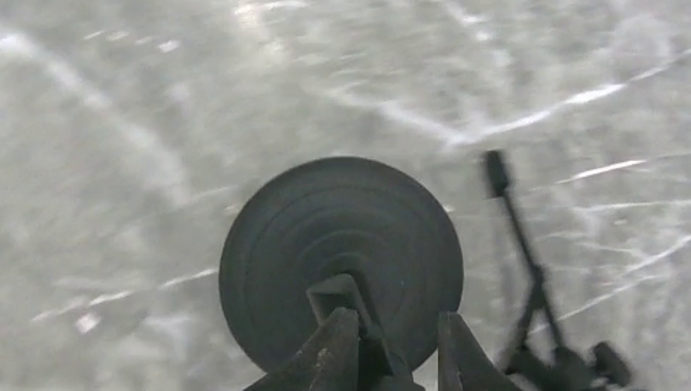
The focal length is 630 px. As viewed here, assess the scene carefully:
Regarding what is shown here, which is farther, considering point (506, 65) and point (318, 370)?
point (506, 65)

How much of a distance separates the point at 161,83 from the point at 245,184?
5.6 centimetres

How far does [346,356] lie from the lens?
0.395 ft

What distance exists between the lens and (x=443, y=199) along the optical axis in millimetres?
312

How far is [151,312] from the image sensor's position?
0.980 feet

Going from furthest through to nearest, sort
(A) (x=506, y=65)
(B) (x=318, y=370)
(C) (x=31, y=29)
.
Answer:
1. (A) (x=506, y=65)
2. (C) (x=31, y=29)
3. (B) (x=318, y=370)

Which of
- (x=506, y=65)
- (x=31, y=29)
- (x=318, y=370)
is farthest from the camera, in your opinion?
(x=506, y=65)

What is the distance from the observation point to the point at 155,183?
11.52 inches

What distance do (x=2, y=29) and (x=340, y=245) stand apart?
0.537 feet

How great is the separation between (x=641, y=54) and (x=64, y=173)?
0.931 feet

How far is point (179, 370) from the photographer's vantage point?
0.304 m

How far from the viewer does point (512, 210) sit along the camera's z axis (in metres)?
0.314

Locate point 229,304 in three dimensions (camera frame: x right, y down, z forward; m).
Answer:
(-0.053, 0.051, 0.295)

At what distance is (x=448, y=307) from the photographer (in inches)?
11.57

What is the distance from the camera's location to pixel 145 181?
0.292 m

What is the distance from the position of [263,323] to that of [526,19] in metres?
0.194

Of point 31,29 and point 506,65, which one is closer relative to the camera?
point 31,29

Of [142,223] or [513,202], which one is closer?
[142,223]

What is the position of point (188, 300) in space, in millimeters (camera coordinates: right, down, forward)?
(-72, 49, 301)

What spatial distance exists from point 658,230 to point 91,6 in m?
0.299

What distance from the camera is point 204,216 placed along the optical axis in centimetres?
29.7

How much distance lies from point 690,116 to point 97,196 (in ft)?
0.987

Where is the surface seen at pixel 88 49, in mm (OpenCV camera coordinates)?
(-107, -60, 283)
